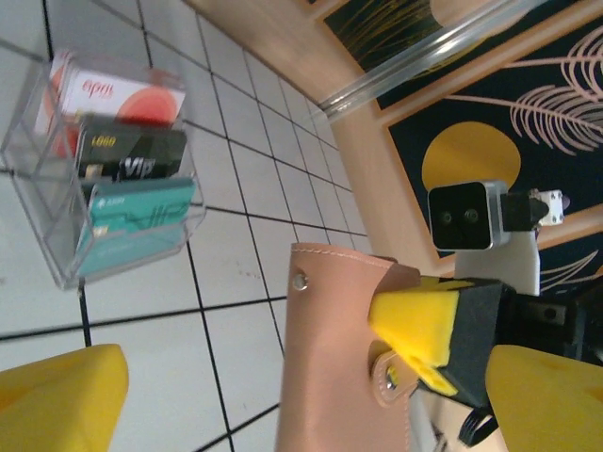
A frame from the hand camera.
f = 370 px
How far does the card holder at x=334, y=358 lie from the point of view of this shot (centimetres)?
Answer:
Roughly 14.6 centimetres.
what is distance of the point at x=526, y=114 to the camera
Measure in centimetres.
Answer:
Approximately 69.7 centimetres.
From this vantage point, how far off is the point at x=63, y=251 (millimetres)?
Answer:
Somewhere near 236 millimetres.
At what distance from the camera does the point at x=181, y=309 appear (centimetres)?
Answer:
Somewhere near 29.9 centimetres.
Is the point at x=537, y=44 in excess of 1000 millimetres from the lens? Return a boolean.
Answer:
false
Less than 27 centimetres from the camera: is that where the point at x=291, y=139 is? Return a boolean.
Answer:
false
